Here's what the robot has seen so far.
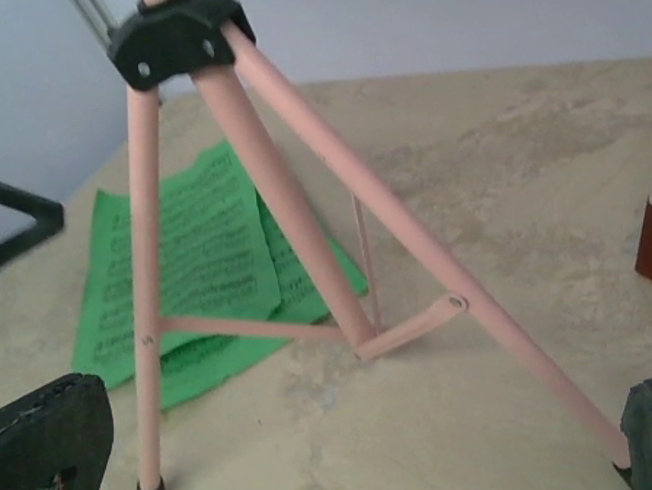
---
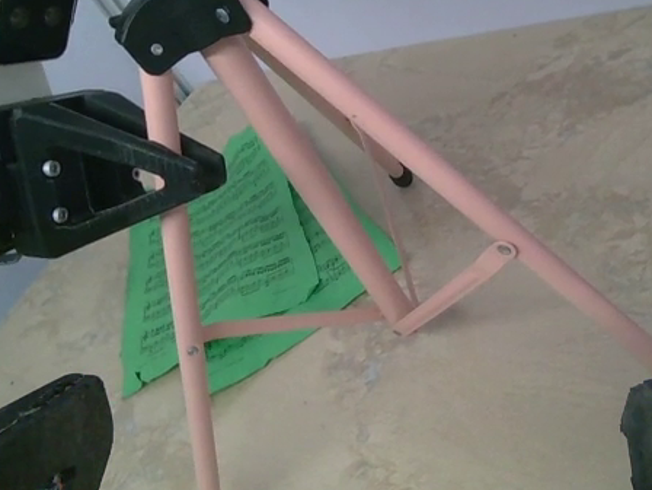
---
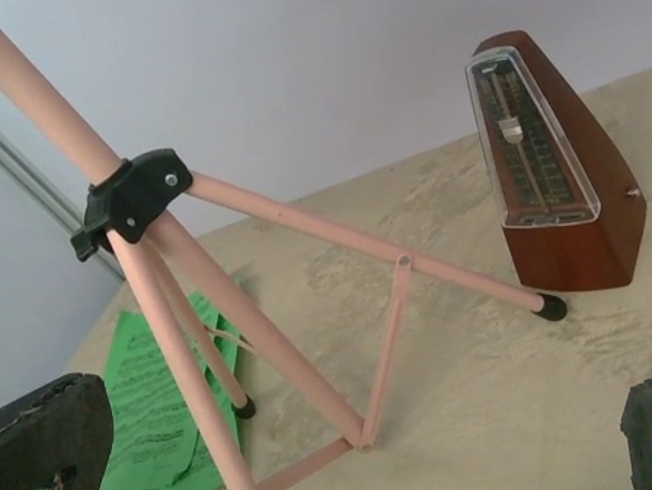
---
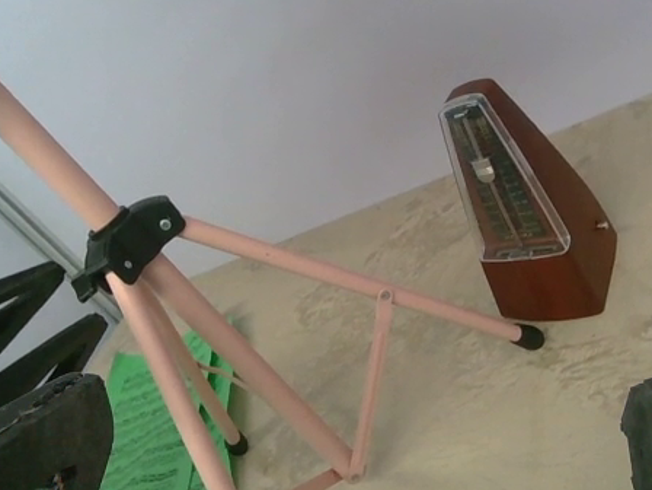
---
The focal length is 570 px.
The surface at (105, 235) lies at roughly 314 millimetres from the camera.
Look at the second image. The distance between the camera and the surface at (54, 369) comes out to 601 millimetres.
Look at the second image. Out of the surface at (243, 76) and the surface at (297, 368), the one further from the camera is the surface at (297, 368).
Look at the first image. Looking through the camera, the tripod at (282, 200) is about 296 millimetres away.
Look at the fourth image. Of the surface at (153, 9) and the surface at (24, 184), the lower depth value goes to the surface at (153, 9).
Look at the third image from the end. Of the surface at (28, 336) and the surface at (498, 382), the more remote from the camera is the surface at (28, 336).
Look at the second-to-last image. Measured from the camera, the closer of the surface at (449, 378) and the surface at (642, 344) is the surface at (642, 344).
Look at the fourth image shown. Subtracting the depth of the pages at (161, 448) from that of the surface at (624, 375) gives -262 millimetres.
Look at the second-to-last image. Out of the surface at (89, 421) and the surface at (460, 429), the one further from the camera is the surface at (460, 429).
